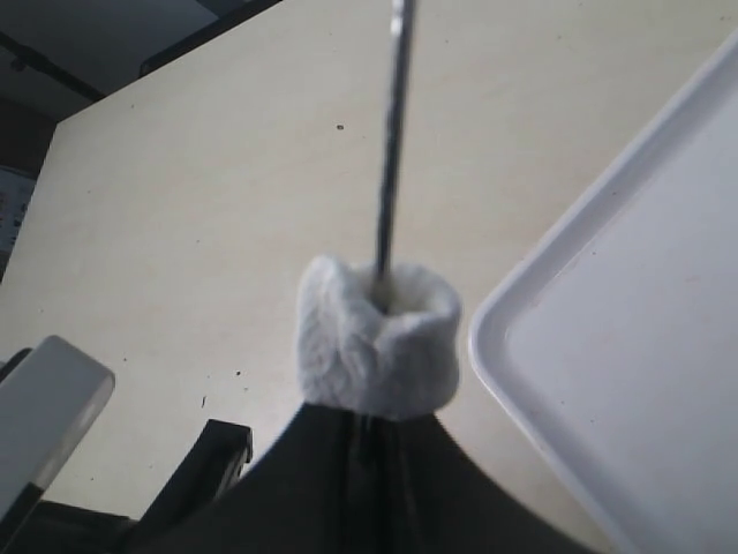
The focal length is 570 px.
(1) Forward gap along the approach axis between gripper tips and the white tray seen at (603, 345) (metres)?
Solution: Around 0.134 m
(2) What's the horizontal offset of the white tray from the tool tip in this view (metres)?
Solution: Right by 0.113 m
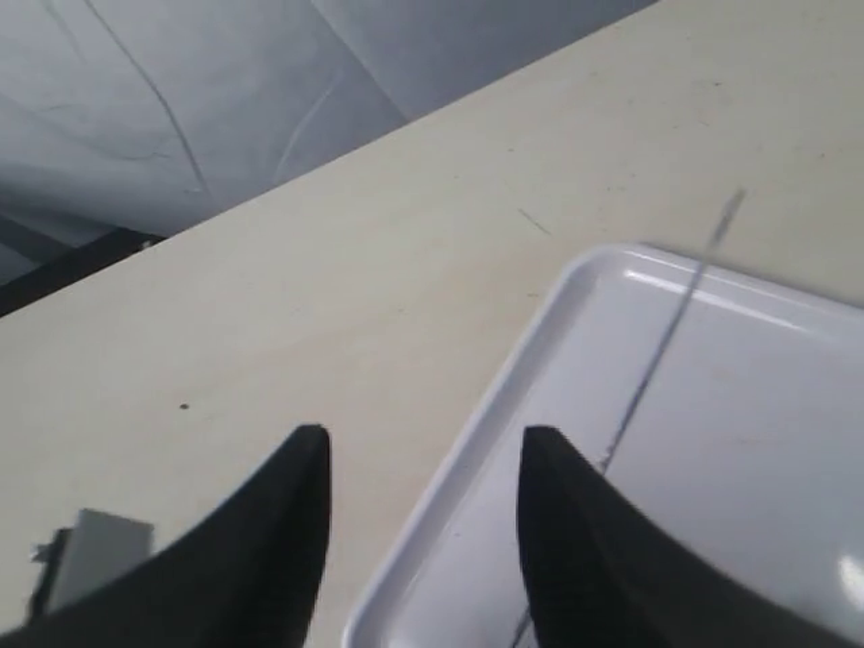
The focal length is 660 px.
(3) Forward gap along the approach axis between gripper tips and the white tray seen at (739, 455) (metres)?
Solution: Around 0.137 m
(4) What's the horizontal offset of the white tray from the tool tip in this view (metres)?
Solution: Right by 0.132 m
